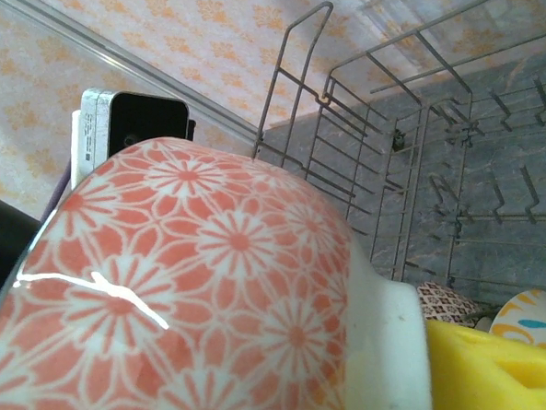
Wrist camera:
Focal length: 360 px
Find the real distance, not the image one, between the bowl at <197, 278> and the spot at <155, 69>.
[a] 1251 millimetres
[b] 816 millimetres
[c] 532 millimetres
b

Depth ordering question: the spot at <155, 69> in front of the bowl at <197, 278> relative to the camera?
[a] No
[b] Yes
a

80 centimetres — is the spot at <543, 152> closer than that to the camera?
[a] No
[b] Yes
b

